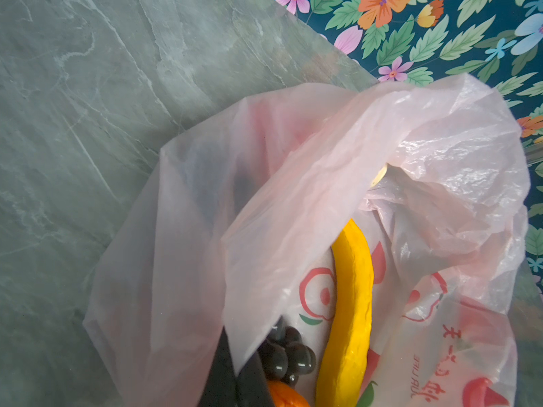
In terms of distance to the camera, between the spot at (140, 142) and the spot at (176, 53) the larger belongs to the spot at (176, 53).
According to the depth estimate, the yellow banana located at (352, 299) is 0.21 m from the camera.
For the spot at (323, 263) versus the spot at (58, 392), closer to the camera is the spot at (58, 392).
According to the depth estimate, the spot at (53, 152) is 0.13 m from the camera.
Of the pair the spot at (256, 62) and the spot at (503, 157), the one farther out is the spot at (256, 62).
